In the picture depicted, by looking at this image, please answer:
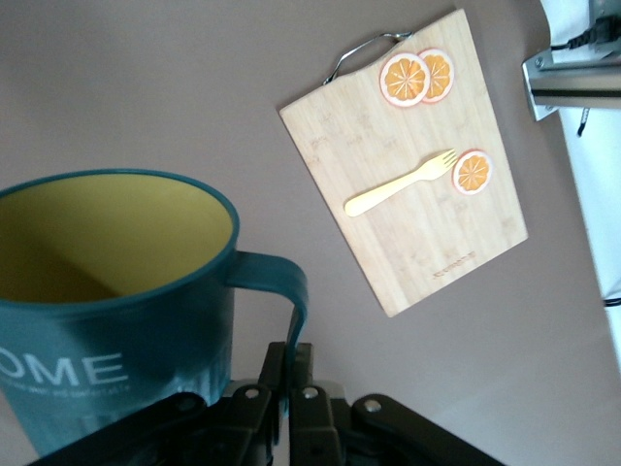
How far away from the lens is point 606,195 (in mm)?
580

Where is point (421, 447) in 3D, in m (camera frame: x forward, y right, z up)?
(0.092, 0.027, -0.052)

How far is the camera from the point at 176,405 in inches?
4.27

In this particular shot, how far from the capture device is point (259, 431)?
0.320 ft

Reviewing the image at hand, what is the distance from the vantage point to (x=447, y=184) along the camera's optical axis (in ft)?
1.618

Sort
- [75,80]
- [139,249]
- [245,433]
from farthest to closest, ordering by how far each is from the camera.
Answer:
[75,80]
[139,249]
[245,433]

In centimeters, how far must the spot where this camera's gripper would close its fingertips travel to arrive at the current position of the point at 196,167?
33.3

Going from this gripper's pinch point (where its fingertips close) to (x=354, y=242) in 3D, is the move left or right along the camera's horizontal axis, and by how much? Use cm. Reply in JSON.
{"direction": "right", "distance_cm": 6.5}

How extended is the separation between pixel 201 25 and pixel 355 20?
0.547ft

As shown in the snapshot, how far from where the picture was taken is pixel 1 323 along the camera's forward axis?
93 millimetres

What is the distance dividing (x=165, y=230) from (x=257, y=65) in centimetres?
30.6

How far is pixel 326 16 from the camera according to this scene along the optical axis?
40.7 centimetres

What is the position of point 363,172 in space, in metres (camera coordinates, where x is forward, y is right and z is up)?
(0.463, 0.061, 0.080)

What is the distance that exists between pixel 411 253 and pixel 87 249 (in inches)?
16.66

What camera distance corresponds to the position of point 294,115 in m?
0.423

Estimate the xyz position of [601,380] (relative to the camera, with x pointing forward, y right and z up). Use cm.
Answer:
(73.6, 56.7, -28.2)

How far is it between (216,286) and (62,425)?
0.061 meters

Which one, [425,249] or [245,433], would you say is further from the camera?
[425,249]

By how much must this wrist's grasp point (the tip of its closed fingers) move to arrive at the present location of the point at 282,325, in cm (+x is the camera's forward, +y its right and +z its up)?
(37.5, -3.4, -6.5)

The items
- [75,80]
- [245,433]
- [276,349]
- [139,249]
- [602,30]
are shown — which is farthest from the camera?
[602,30]

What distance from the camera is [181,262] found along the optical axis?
170mm

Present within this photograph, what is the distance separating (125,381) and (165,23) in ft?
1.277

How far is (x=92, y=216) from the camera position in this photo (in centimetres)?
16.8

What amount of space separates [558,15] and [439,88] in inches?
7.24

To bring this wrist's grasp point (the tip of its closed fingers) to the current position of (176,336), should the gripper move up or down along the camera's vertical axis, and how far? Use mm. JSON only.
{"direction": "up", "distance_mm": 33}

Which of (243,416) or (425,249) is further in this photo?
(425,249)

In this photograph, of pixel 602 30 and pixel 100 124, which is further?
pixel 602 30
